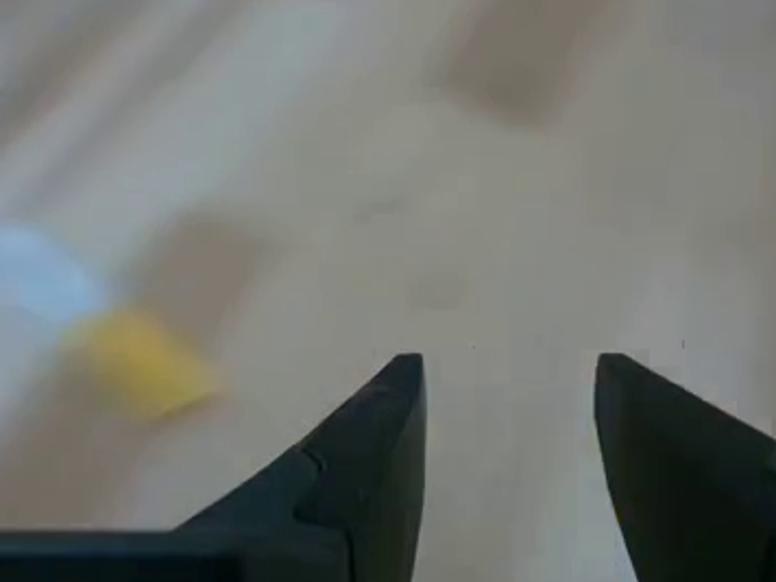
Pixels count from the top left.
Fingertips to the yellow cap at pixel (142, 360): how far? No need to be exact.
5 inches
